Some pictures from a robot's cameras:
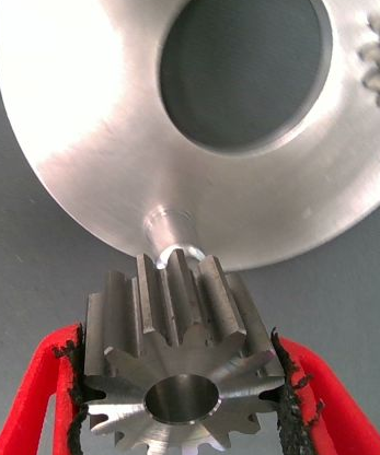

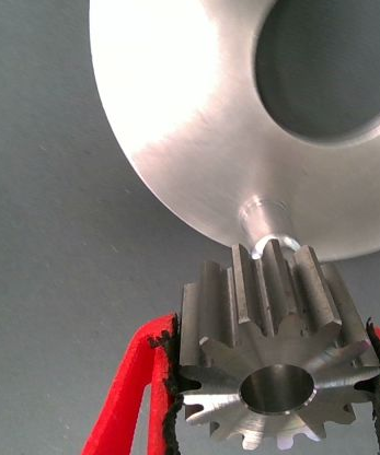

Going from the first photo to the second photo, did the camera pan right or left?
Left
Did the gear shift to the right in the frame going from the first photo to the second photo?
Yes
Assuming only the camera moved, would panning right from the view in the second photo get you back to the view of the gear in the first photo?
Yes
